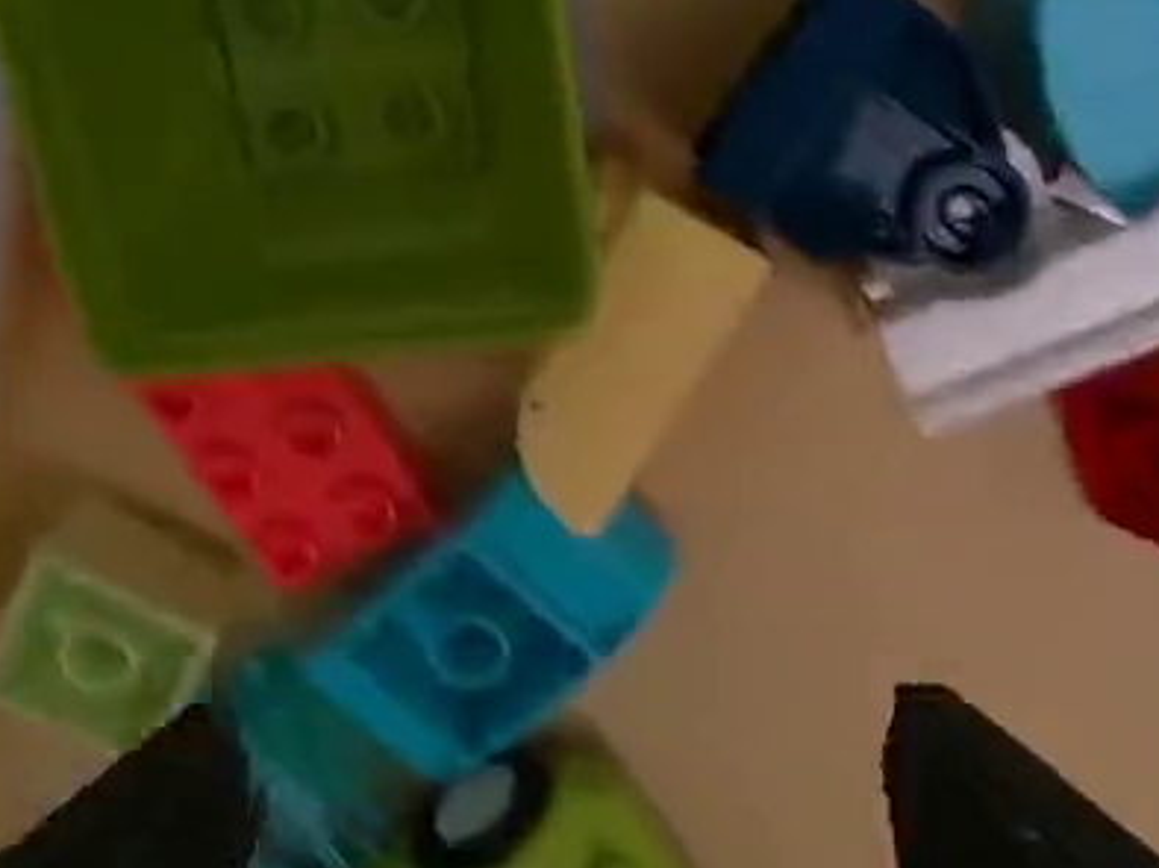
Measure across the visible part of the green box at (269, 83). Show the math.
Physical span ~ 6.5 cm
Endpoints: (18, 125), (566, 34)
Span in pixels = sqrt((566 - 18)**2 + (125 - 34)**2) = 556 px
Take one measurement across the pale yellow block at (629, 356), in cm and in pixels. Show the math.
Physical span ~ 4.6 cm
Endpoints: (546, 501), (707, 223)
Span in pixels = sqrt((707 - 546)**2 + (501 - 223)**2) = 321 px
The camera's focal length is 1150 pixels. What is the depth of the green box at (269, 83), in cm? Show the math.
Distance from the camera = focal length * physical span / span in pixels = 1150 * 6.5 / 556 = 13.4 cm
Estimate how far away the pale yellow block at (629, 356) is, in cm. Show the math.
Distance from the camera = focal length * physical span / span in pixels = 1150 * 4.6 / 321 = 16.5 cm
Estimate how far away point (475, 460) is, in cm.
19.5
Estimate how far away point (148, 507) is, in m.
0.200
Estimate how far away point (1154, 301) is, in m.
0.137
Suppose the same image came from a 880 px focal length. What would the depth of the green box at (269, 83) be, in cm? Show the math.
Distance from the camera = focal length * physical span / span in pixels = 880 * 6.5 / 556 = 10.3 cm
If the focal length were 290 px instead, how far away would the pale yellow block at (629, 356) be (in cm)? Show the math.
Distance from the camera = focal length * physical span / span in pixels = 290 * 4.6 / 321 = 4.2 cm
